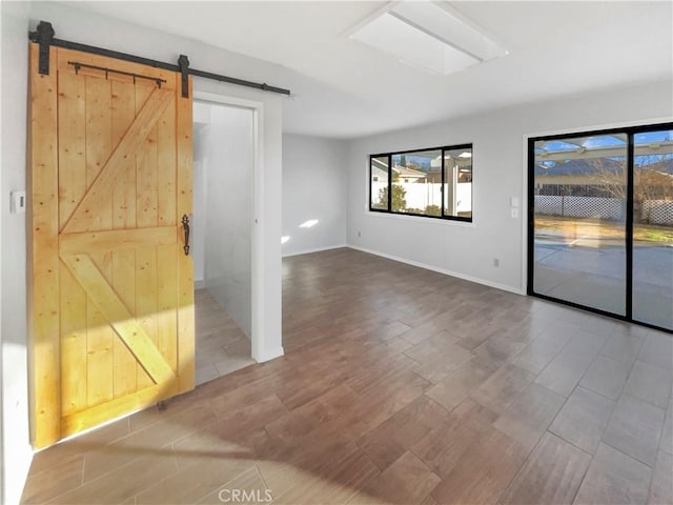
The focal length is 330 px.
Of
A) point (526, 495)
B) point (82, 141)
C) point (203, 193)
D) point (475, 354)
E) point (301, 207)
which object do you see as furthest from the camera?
point (301, 207)

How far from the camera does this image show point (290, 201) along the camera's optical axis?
7.13 metres

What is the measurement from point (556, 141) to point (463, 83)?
5.60ft

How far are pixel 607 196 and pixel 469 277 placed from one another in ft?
6.88

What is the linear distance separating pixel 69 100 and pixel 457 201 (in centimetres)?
528

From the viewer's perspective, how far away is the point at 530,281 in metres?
4.53

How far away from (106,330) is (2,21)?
163cm

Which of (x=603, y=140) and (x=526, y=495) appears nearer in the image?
(x=526, y=495)

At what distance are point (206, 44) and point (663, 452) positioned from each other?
3.78 meters

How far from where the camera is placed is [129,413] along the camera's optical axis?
214cm

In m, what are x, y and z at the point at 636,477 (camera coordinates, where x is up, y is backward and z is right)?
(-1.14, -1.66, 1.53)

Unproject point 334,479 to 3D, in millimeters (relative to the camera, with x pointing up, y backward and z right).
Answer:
(-1149, -1653, -8)

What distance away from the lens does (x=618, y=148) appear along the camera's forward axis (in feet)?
12.0

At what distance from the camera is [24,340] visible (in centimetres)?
170

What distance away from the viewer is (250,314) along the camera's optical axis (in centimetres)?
313

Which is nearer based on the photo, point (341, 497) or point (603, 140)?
point (341, 497)

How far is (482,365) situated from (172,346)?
2.42 meters

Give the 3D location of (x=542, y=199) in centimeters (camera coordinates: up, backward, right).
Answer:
(71, -438, 276)

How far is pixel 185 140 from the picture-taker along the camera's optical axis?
221 centimetres

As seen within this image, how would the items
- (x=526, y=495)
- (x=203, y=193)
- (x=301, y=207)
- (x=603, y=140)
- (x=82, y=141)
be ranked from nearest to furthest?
(x=526, y=495), (x=82, y=141), (x=603, y=140), (x=203, y=193), (x=301, y=207)

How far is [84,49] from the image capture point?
184 centimetres

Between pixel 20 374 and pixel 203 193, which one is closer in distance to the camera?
pixel 20 374

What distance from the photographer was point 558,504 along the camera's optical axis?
1507mm
